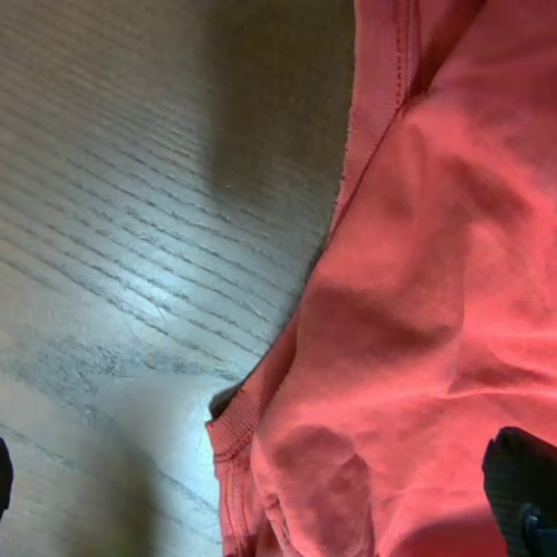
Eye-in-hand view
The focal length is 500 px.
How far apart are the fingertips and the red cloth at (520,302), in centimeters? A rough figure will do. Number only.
12
